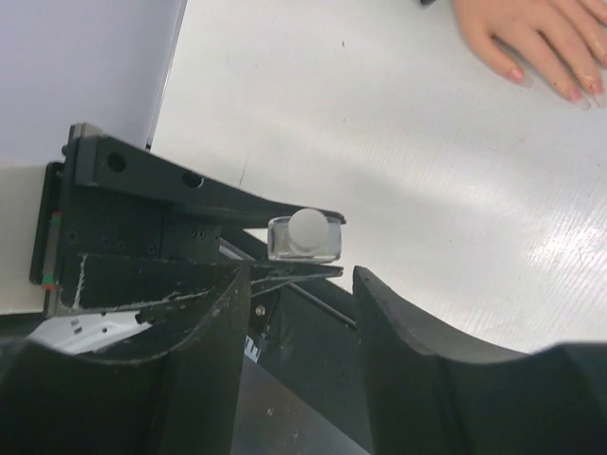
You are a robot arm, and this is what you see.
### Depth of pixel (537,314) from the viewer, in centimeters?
around 35.3cm

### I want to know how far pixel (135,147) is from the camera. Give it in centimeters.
around 15.0cm

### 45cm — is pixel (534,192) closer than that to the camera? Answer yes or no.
yes

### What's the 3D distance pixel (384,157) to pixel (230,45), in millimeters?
around 288mm

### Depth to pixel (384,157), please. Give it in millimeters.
around 421mm

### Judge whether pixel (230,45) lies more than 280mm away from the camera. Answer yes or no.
yes

